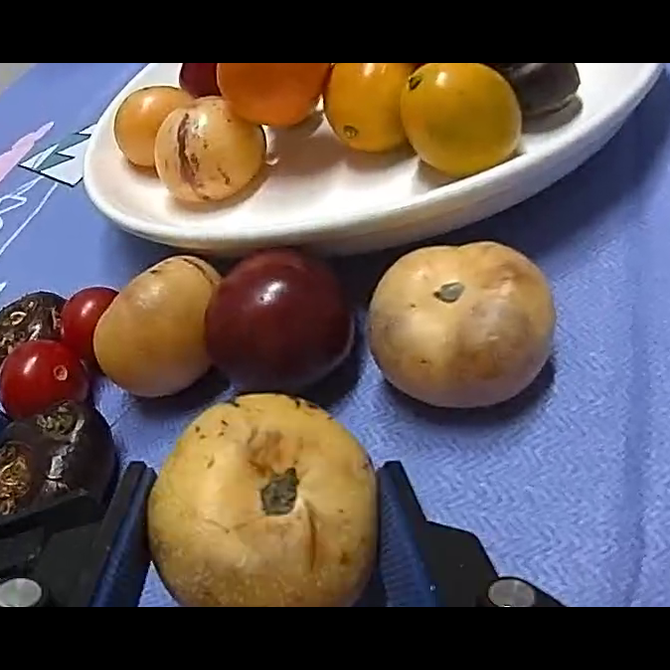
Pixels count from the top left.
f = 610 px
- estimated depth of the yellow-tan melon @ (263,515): 99 mm
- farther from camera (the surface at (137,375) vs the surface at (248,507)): the surface at (137,375)
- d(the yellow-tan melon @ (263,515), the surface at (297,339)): 57 mm
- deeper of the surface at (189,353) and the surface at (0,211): the surface at (0,211)
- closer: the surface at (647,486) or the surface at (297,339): the surface at (647,486)
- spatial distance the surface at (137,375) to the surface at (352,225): 71 mm
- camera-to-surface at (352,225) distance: 153 mm
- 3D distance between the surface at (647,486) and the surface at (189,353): 119 mm
